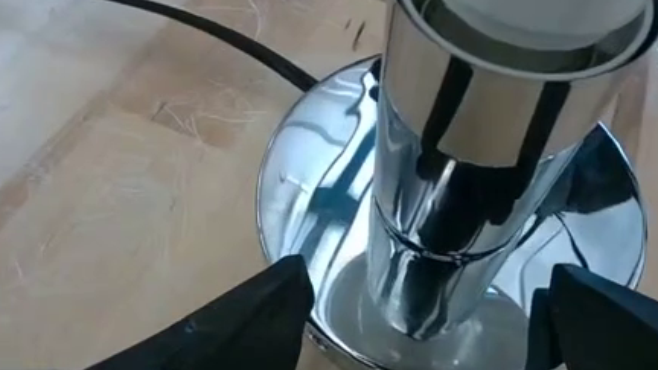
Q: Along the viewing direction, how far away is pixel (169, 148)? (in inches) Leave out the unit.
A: 5.9
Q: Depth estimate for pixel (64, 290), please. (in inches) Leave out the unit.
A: 5.1
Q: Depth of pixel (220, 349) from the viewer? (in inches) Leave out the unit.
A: 2.7
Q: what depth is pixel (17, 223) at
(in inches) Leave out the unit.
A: 5.5
